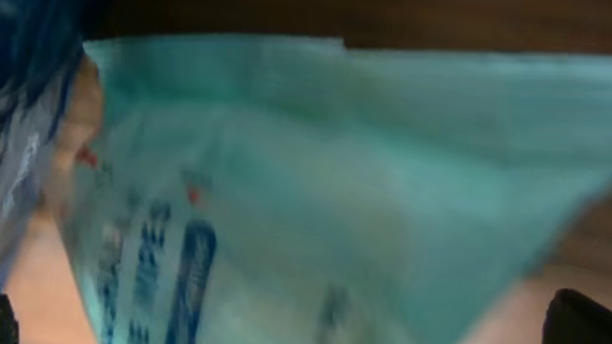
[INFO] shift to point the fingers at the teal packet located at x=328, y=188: right by 0.011m, up by 0.044m
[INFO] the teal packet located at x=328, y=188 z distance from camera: 0.056m
